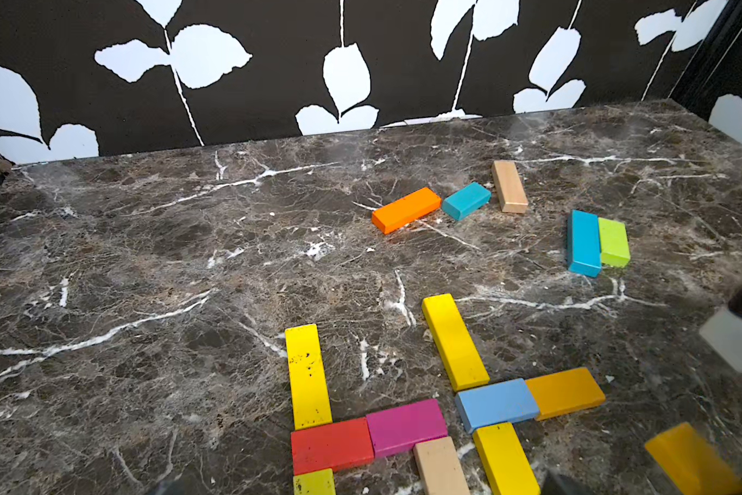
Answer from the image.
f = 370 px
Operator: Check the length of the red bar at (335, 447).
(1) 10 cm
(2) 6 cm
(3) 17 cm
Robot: (2)
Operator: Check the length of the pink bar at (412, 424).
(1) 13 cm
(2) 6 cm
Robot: (2)
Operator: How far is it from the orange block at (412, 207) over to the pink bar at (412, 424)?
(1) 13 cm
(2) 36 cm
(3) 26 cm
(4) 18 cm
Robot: (3)
